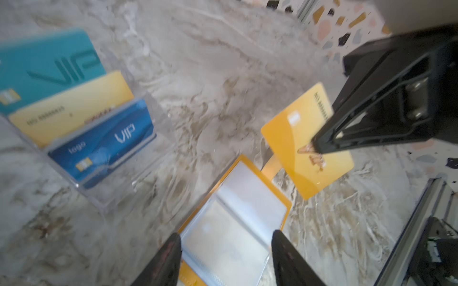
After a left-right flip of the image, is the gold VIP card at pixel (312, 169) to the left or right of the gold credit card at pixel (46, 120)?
left
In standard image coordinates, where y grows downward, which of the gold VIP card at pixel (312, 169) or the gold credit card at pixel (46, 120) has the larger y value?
the gold VIP card
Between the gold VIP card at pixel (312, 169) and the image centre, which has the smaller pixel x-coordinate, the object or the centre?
the centre
